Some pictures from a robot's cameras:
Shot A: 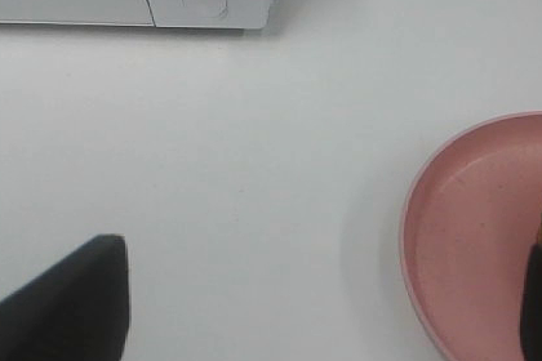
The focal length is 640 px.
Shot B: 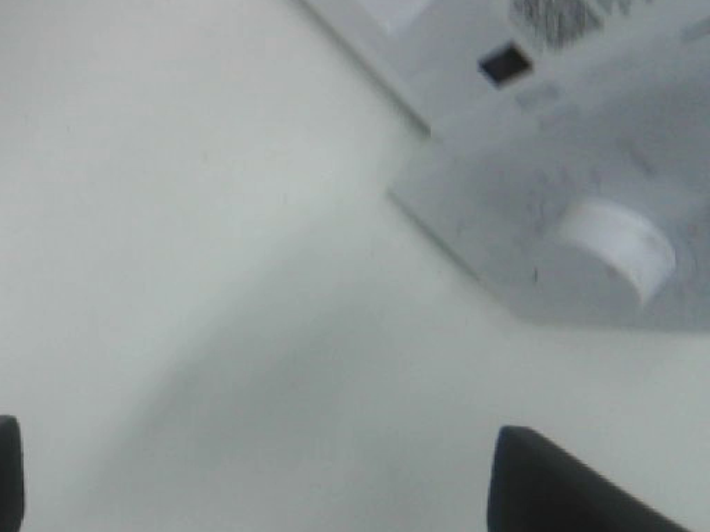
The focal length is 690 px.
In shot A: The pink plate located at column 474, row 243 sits 0.284 m from the gripper's fingertips.
